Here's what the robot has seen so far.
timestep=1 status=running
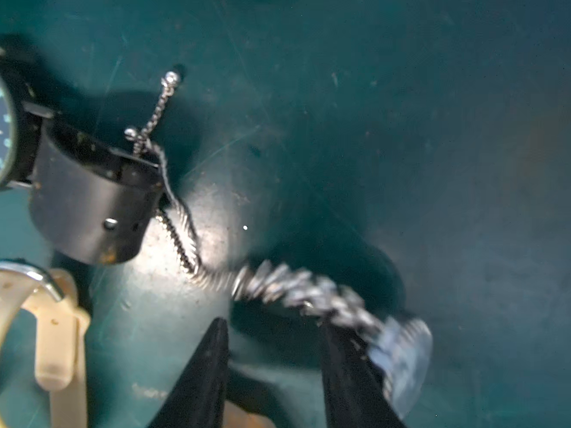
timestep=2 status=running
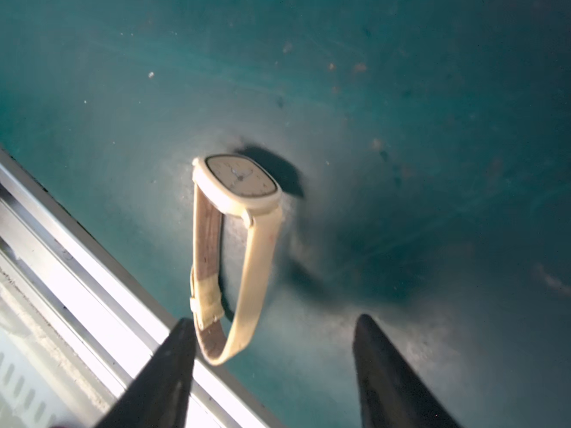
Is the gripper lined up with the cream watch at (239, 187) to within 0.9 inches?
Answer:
No.
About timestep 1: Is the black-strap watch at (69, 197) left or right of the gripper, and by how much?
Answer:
Roughly 1.9 inches left for the black-strap watch at (69, 197).
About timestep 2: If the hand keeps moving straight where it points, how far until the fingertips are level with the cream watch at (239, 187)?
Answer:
Something like 1.5 inches.
